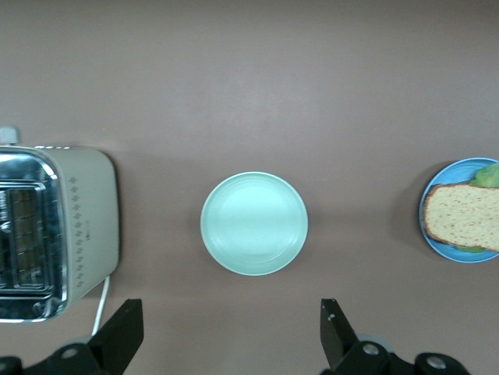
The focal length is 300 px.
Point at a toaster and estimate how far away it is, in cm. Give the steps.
Position in the image: (59, 226)
Edge pixels: (59, 146), (59, 314)
Apparent span = 314 - 146 = 168 px
Actual span: about 24.9 cm
Distance = focal length * actual span / apparent span = 300 * 24.9 / 168 = 44.5 cm
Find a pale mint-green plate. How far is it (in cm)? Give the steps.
Position in the image: (253, 215)
Edge pixels: (200, 223), (307, 223)
Apparent span = 307 - 200 = 107 px
Actual span: about 20.1 cm
Distance = focal length * actual span / apparent span = 300 * 20.1 / 107 = 56.4 cm
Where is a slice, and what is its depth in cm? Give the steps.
Position in the image: (460, 211)
Edge pixels: (459, 245), (466, 185)
Apparent span = sqrt((466 - 459)^2 + (245 - 185)^2) = 60 px
Actual span: about 11.0 cm
Distance = focal length * actual span / apparent span = 300 * 11.0 / 60 = 55.0 cm
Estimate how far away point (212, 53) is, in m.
0.546
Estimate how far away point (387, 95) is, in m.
0.551
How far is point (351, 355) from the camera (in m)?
0.102
